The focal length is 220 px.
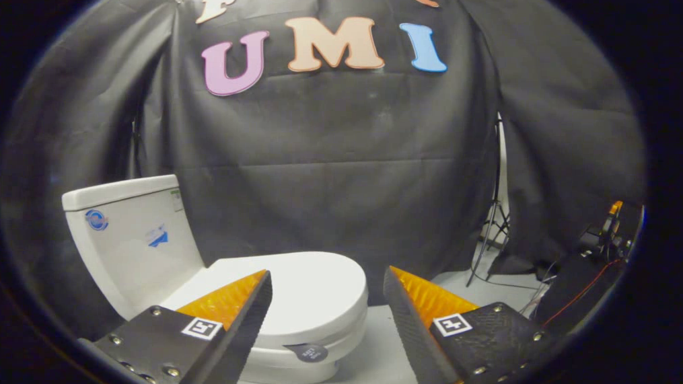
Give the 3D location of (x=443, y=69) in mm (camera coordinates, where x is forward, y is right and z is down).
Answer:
(745, 452, -607)

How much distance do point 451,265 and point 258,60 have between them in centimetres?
140.2

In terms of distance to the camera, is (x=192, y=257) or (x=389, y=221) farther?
(x=389, y=221)

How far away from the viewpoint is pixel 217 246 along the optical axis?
80.0cm

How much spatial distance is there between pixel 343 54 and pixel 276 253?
953 mm

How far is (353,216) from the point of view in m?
0.814

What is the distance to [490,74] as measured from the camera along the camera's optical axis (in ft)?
2.394

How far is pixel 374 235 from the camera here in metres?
0.828

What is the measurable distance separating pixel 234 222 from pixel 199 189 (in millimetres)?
214

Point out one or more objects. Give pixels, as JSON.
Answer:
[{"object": "toilet lid", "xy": [314, 292]}, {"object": "thin metal stand", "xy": [492, 228]}, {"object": "white tank", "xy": [129, 235]}, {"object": "small dark round tag", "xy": [307, 352]}, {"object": "pale floor", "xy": [378, 369]}]

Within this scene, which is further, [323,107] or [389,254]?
[389,254]

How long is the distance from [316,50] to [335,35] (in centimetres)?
11.9

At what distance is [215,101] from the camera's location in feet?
2.326

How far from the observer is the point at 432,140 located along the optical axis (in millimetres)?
778

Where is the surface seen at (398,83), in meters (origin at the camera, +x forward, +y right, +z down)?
(0.758, 0.230, -0.490)

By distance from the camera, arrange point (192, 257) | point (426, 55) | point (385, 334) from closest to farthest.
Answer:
point (192, 257) → point (385, 334) → point (426, 55)

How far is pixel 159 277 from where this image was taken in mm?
351

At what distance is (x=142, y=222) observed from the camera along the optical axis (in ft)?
1.119
